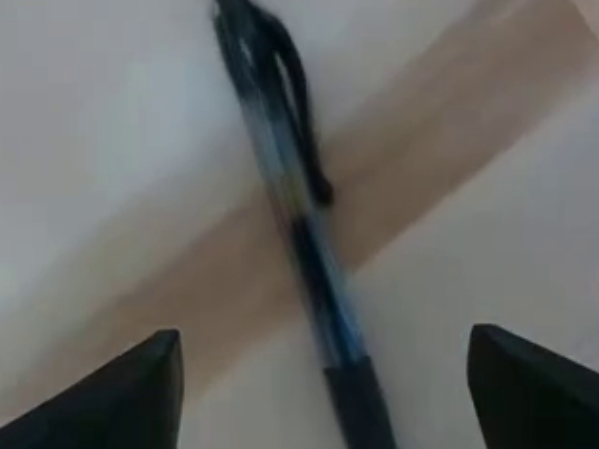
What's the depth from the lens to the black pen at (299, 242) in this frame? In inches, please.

5.3 inches

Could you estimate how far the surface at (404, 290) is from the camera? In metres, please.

0.140 metres

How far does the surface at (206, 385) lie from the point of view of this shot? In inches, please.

5.5 inches

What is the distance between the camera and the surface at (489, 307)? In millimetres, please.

142 millimetres

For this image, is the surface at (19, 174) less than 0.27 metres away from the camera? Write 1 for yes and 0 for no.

1

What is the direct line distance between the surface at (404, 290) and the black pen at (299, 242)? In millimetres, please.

27 millimetres

